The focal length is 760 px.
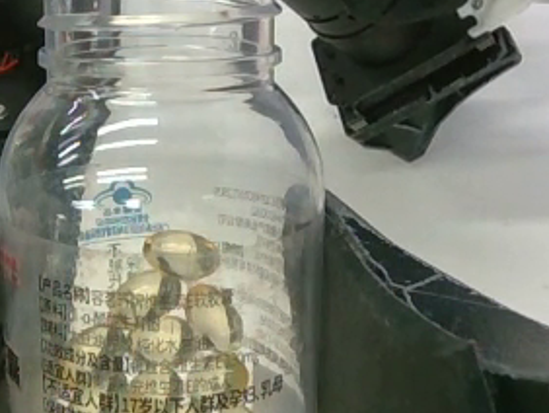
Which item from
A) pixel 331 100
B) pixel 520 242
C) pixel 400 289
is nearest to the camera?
pixel 400 289

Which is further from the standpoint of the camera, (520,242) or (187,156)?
(520,242)

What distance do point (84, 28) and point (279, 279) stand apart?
44 millimetres

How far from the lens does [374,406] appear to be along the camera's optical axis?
98 mm

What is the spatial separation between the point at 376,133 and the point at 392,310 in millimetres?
349

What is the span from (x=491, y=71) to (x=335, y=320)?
12.36 inches

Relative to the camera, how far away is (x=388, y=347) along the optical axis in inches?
3.60

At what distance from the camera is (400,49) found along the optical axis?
392mm

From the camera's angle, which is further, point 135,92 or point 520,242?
point 520,242

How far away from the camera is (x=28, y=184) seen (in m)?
0.104

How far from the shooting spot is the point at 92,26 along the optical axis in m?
0.098

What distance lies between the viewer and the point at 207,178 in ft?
0.332

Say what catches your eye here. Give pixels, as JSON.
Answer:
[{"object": "clear capsule bottle", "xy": [158, 131]}]

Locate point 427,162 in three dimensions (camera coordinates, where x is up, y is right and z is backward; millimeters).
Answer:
(29, 97, -504)

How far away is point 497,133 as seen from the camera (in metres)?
0.515

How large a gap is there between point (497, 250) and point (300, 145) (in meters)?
0.379

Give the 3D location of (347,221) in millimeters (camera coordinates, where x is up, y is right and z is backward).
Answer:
(-2, 11, -123)

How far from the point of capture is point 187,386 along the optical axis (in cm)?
10.3
